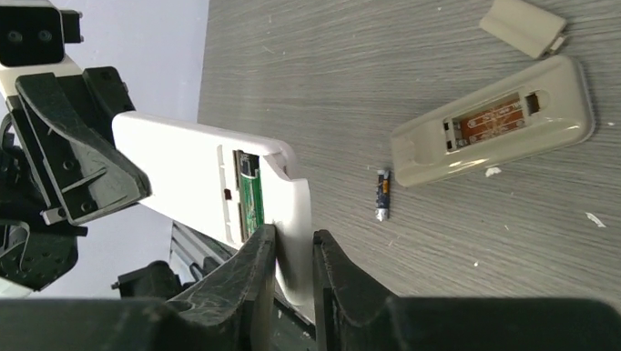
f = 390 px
What depth would a depth sensor at the camera report for point 337,55?
40.0 centimeters

Judging from the image, how far is the beige remote at 496,136 from the green board at 251,191?
15.6 centimeters

Please compare the beige remote at 496,136 and the green board at 251,191 and say which is nearer to the camera.
the green board

How far into the scene is point 605,59, counting from the camera?
21.2 centimeters

Any idea how far point 422,121 is from point 203,42?
56.1 centimeters

At what distance from the camera does point 422,121 appear?
28.4 centimeters

what depth is point 119,290 at
49.4 centimeters

What's the z-distance of point 203,42 from the camera?
72.7 centimeters

